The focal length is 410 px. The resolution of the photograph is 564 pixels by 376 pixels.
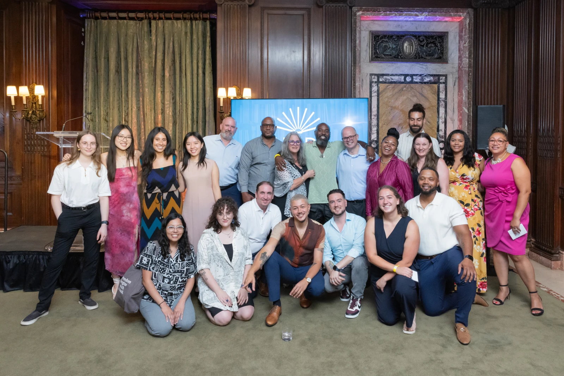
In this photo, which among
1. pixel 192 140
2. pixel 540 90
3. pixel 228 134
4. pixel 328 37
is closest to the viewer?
pixel 192 140

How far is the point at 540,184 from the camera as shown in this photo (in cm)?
478

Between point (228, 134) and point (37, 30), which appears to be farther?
point (37, 30)

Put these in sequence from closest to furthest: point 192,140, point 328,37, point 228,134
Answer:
point 192,140 → point 228,134 → point 328,37

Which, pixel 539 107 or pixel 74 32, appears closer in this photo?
pixel 539 107

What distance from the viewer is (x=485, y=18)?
5.70 meters

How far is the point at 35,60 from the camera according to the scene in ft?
19.5

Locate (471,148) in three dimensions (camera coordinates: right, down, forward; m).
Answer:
(1.61, -0.34, 3.51)

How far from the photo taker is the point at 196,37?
6.74m

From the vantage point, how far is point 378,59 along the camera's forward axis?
19.2ft

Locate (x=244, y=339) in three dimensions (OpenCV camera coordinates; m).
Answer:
(-0.24, 0.99, 2.69)

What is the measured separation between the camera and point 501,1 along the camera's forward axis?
18.4 feet

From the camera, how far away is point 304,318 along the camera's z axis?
3035mm

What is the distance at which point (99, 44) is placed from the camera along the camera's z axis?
6.71 metres

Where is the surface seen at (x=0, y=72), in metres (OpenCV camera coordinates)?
(-4.10, -1.69, 6.02)

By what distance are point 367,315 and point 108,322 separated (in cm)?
189

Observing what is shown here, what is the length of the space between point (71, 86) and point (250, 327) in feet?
17.8

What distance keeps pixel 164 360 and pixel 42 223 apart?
4.55 meters

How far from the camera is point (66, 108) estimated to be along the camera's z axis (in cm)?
639

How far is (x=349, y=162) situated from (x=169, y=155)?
1587 millimetres

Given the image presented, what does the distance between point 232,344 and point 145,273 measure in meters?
0.76

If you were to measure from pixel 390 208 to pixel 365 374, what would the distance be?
1.13 metres
